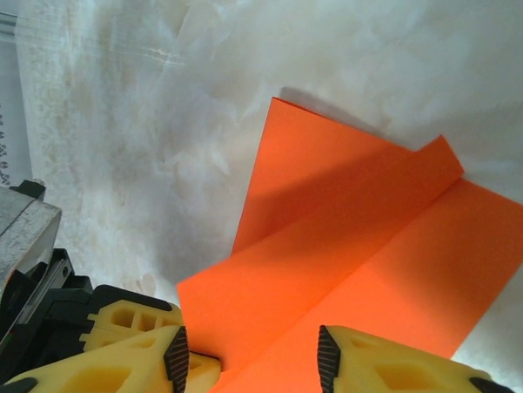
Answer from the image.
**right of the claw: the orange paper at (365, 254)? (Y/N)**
Y.

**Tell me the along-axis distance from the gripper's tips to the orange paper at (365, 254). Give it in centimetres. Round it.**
Approx. 3 cm.

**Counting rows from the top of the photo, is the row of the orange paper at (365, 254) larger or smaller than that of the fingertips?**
Smaller.

